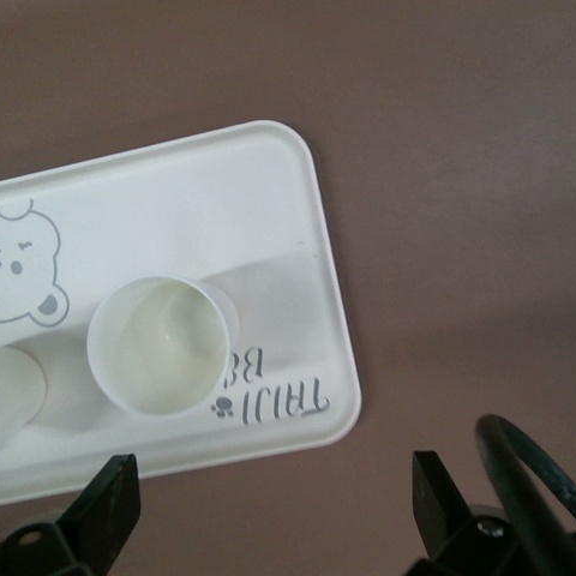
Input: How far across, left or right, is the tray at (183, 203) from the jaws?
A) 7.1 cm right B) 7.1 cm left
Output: B
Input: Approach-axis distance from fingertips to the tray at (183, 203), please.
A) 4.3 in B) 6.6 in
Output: B
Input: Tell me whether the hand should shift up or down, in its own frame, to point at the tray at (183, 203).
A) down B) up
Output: B
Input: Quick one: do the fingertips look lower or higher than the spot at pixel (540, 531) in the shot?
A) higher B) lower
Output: A
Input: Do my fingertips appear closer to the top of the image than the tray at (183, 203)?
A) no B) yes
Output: A
